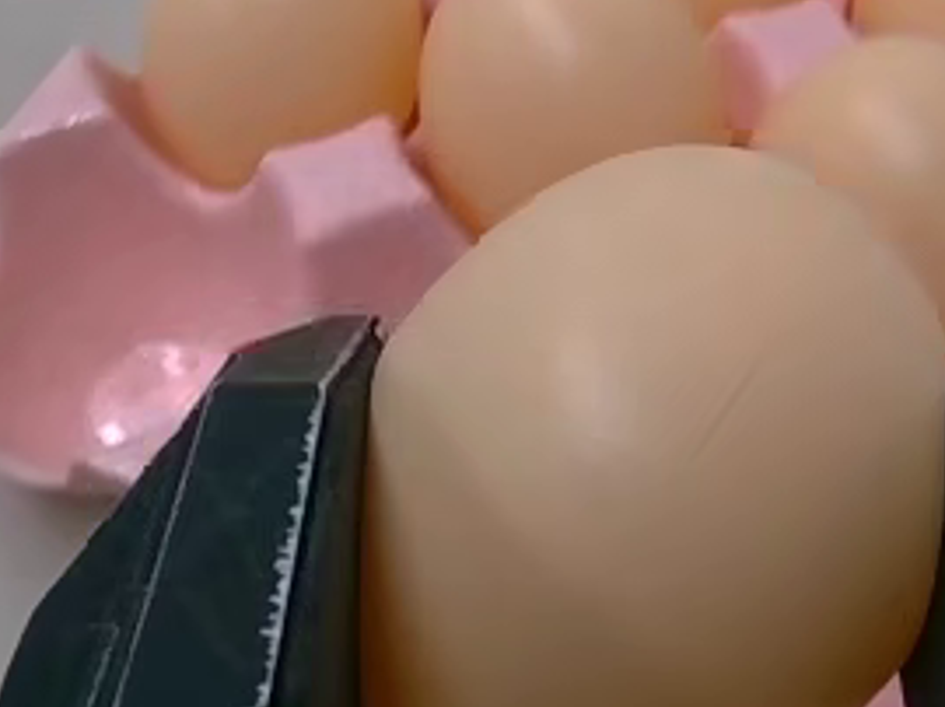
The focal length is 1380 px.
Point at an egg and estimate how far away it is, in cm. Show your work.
Pixel: (656, 474)
Edges: (368, 491), (938, 513)
Span in pixels = √((938 - 368)² + (513 - 491)²) = 570 px
Physical span ≈ 3.5 cm
Distance from the camera = focal length × physical span / span in pixels = 1380 × 3.5 / 570 = 8.5 cm
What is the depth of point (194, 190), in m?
0.19
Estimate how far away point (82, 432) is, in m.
0.17
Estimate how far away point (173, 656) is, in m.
0.06
